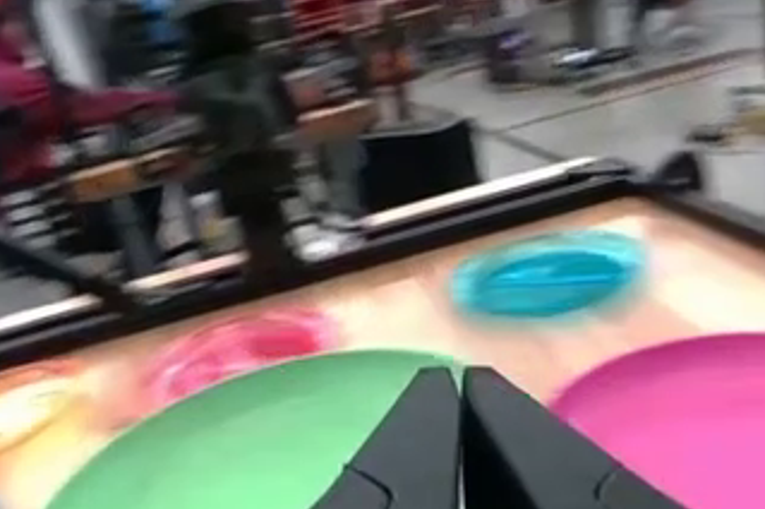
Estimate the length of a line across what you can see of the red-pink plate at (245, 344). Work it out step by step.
Real size ≈ 15.2 cm
Opposite edges: (148, 379), (327, 318)
Size in pixels = sqrt((327 - 148)^2 + (379 - 318)^2) = 189 px
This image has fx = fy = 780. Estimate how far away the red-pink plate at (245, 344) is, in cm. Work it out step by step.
Distance from the camera = focal length * real size / size in pixels = 780 * 15.2 / 189 = 62.7 cm
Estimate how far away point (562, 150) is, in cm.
349.6
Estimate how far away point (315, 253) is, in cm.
76.2
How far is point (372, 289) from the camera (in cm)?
70.3
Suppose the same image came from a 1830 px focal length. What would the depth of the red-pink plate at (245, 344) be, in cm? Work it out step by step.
Distance from the camera = focal length * real size / size in pixels = 1830 * 15.2 / 189 = 147.2 cm
